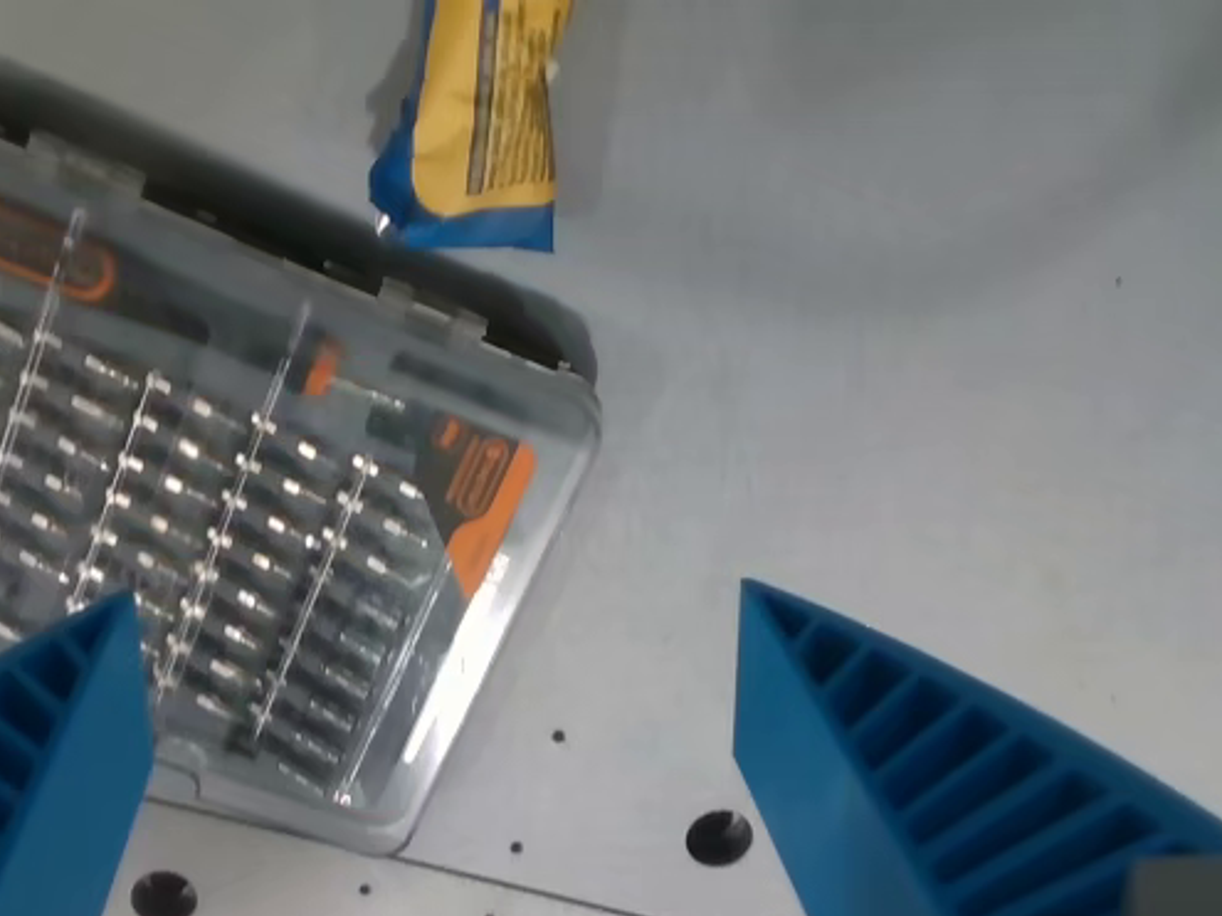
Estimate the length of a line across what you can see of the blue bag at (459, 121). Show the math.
True span ≈ 3.1 cm
Endpoints: (400, 116), (550, 129)
Apparent span = √((550 - 400)² + (129 - 116)²) = 151 px
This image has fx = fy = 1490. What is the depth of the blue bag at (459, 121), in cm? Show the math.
Distance = focal length × true span / apparent span = 1490 × 3.1 / 151 = 30.6 cm
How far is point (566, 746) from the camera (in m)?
0.395
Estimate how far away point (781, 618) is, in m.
0.142
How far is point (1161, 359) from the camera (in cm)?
35.3
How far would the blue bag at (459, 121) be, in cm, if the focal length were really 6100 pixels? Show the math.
Distance = focal length × true span / apparent span = 6100 × 3.1 / 151 = 125.2 cm
